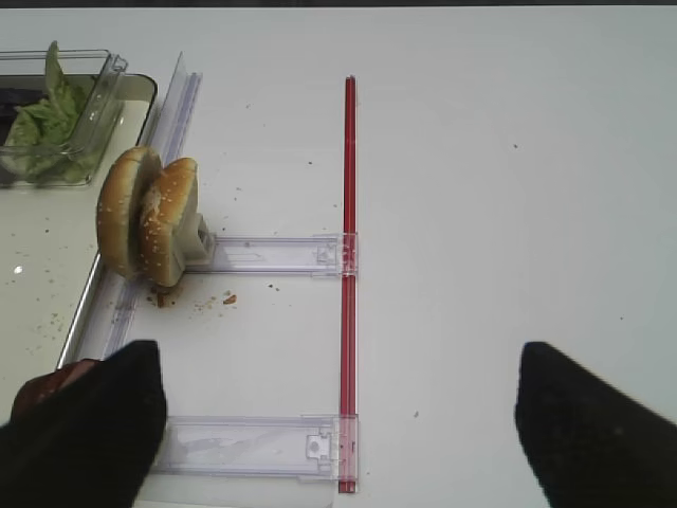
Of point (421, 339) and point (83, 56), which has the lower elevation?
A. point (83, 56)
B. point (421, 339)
B.
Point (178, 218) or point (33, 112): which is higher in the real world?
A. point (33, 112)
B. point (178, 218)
B.
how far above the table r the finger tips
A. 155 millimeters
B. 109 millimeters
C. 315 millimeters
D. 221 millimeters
D.
